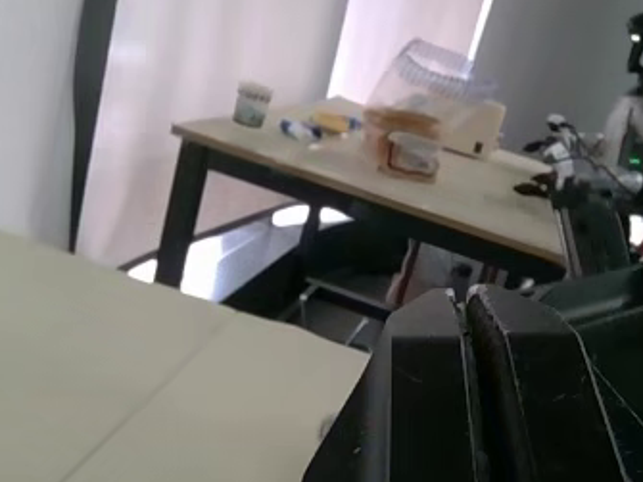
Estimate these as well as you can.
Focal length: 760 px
### For this image, determine the depth of the point at (467, 402). Report lengths in mm.
67 mm from the camera.

### what is distance of the point at (6, 181) to the camera
Report lengths in mm.
Depth: 1143 mm.

### how about the point at (492, 369), is it farther than 40 mm from the camera
Return a boolean.
true

### Can you tell if the point at (4, 14) is more than 2000 mm away from the camera? Return a boolean.
false

